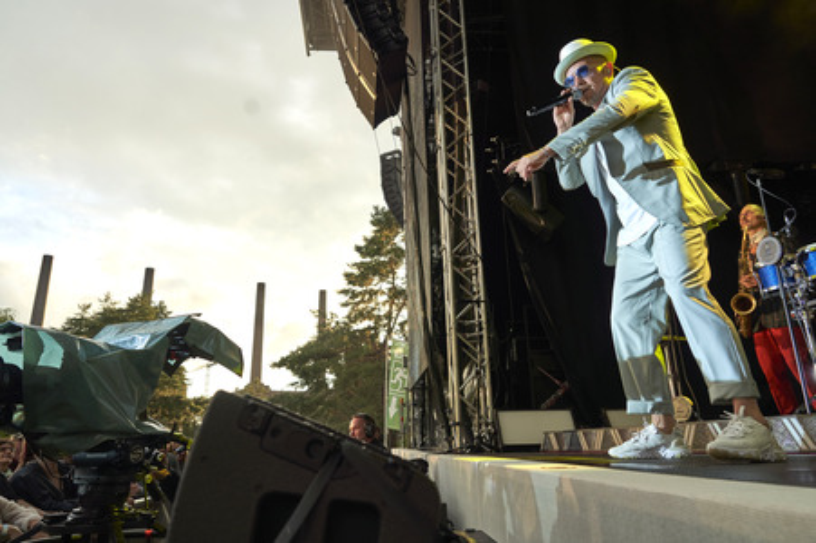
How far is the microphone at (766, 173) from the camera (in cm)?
380.0
